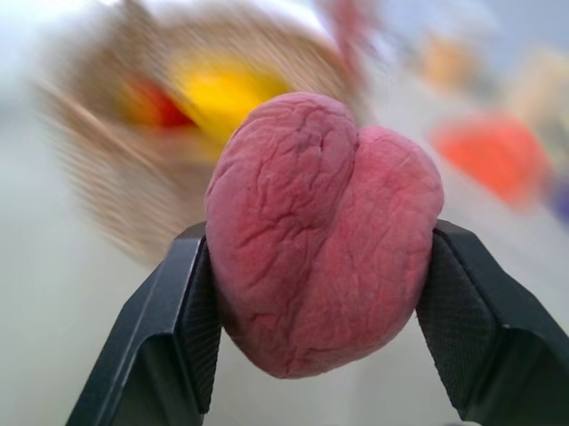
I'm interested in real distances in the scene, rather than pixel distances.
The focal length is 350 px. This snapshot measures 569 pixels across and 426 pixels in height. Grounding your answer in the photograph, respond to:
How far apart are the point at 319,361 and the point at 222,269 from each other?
2.7cm

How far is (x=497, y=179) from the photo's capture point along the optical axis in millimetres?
337

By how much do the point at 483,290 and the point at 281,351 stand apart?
0.040m

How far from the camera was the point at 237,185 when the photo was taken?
2.72 inches

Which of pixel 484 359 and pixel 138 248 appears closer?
pixel 484 359

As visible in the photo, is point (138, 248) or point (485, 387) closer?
point (485, 387)

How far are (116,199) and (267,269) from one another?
144 mm

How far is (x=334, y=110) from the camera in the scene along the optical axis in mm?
78

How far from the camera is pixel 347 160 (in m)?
0.076

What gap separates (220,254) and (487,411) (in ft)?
0.190

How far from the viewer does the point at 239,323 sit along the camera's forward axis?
2.79 inches

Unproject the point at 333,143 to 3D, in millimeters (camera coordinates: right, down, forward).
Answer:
(12, -15, 75)

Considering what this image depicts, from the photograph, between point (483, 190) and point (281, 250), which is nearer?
point (281, 250)

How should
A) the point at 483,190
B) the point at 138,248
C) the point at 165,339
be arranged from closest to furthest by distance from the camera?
the point at 165,339, the point at 138,248, the point at 483,190

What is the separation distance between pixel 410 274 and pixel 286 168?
1.31 inches

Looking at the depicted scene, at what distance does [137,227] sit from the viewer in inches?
7.36

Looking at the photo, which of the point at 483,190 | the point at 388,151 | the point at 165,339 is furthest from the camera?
the point at 483,190

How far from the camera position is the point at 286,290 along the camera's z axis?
0.223ft

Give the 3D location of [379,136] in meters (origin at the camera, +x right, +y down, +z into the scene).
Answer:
(0.023, -0.018, 0.081)

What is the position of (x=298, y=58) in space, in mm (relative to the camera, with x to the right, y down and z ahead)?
(15, -123, 278)

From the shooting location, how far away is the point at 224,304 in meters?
0.072

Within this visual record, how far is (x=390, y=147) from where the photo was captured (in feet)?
0.261

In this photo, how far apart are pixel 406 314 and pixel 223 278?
0.039 m
